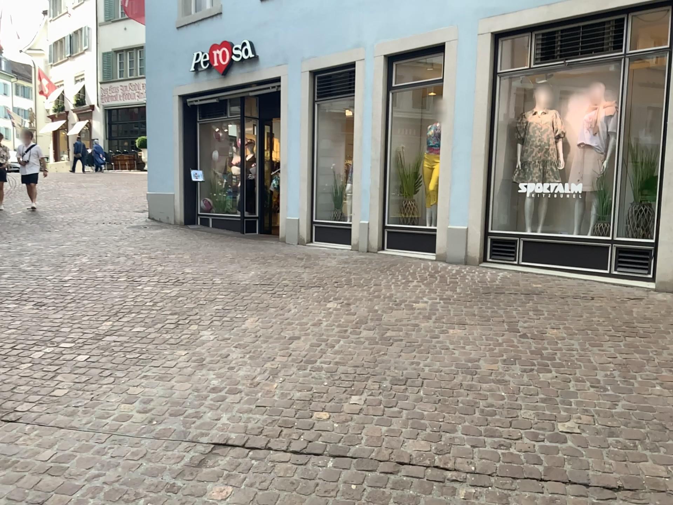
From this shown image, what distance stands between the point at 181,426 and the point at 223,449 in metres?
0.37

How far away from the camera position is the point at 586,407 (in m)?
3.04

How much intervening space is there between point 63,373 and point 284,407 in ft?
5.39

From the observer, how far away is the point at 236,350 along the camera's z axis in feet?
13.3

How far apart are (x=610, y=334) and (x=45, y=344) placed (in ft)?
13.9

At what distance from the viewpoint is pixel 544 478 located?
245 centimetres

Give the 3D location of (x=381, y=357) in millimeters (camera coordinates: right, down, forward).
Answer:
(343, 715, 3830)

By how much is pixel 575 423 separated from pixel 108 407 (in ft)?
8.43

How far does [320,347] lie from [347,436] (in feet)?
4.16

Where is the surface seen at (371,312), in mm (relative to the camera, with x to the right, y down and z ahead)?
(340, 515, 4809)

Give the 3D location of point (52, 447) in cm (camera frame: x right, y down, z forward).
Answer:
(-141, 99, 285)

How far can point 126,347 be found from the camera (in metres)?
4.17

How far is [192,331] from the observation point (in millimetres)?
4465

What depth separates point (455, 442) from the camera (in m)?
2.75

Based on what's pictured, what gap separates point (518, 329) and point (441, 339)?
64 cm

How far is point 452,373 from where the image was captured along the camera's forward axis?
3535 millimetres

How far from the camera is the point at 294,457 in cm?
266

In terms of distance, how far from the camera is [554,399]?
124 inches
